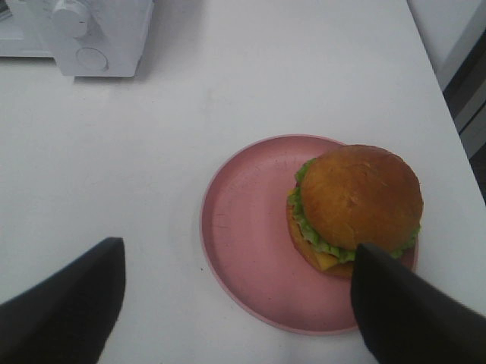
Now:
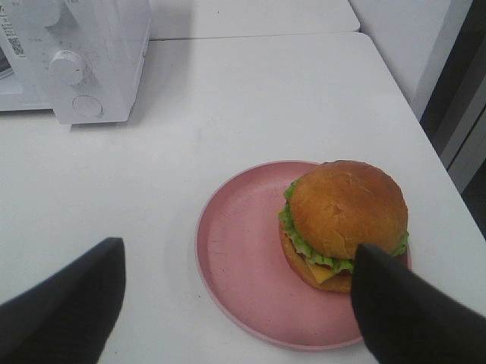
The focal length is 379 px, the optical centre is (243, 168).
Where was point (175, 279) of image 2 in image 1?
[178, 250]
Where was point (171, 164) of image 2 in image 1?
[178, 127]
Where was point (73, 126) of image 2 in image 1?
[76, 78]
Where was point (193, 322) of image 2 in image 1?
[195, 295]
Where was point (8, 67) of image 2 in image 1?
[6, 8]
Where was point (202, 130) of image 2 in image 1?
[212, 90]
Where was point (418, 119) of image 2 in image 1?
[443, 90]
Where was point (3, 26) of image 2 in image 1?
out of view
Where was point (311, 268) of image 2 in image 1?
[316, 255]
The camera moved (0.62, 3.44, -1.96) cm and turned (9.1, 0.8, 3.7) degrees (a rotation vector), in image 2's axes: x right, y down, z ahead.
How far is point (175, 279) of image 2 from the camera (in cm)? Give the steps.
Same point in image 1: (178, 250)
Lens distortion: small
With the camera's turn undone = (178, 250) rotated by (-9.1, -0.8, -3.7) degrees = (177, 321)
Parallax in y = 321 - 279 = 42 px
Pixels from centre = 321 - 168 = 153 px
Depth = (focal length * move down - pixels from centre * move ahead) / parallax = (379 * 3.44 - 153 * (-1.96)) / 42 = (1303.76 - (-299.88)) / 42 = 1603.64 / 42 = 38.2 cm
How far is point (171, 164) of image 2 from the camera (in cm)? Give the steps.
Same point in image 1: (178, 127)
Lens distortion: small
With the camera's turn undone = (178, 127) rotated by (-9.1, -0.8, -3.7) degrees = (172, 192)
Parallax in y = 192 - 164 = 28 px
Pixels from centre = 192 - 168 = 24 px
Depth = (focal length * move down - pixels from centre * move ahead) / parallax = (379 * 3.44 - 24 * (-1.96)) / 28 = (1303.76 - (-47.04)) / 28 = 1350.8 / 28 = 48.2 cm
